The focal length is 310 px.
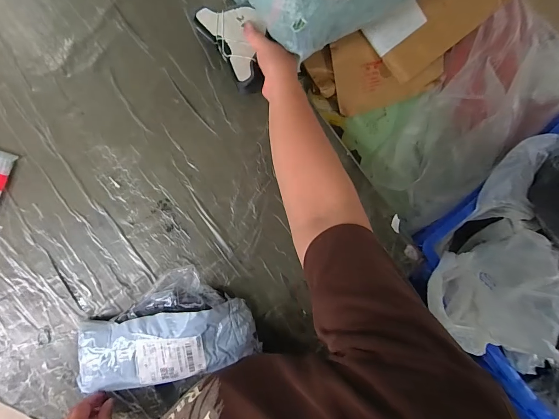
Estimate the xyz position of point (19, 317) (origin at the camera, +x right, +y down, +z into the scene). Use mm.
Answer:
(-433, 179, 493)

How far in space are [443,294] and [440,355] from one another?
40.0 centimetres

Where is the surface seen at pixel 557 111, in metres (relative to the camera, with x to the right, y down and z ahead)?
(0.556, -0.198, 0.671)

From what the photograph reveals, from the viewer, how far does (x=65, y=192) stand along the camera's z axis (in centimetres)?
51.6

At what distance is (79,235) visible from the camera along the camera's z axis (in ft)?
1.709

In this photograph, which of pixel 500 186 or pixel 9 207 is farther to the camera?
pixel 500 186

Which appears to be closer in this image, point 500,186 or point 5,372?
point 5,372

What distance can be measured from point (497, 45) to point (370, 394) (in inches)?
29.32

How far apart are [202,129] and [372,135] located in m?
0.352

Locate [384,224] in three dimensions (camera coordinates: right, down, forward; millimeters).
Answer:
(199, 29, 617)

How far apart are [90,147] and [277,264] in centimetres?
38.8

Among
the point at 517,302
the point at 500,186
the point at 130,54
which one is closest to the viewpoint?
the point at 517,302

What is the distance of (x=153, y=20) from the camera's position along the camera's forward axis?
0.545m

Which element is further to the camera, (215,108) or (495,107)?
(495,107)

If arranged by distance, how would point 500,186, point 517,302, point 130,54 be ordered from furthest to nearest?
point 500,186 > point 130,54 > point 517,302

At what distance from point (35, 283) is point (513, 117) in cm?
94.0

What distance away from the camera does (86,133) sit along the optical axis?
527mm

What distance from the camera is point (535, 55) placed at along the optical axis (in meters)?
0.671

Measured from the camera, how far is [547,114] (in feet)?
2.197

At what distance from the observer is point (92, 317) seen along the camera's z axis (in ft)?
1.705

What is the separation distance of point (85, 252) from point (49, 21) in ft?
1.315

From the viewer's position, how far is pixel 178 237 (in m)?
0.551

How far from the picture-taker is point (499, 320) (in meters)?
0.480
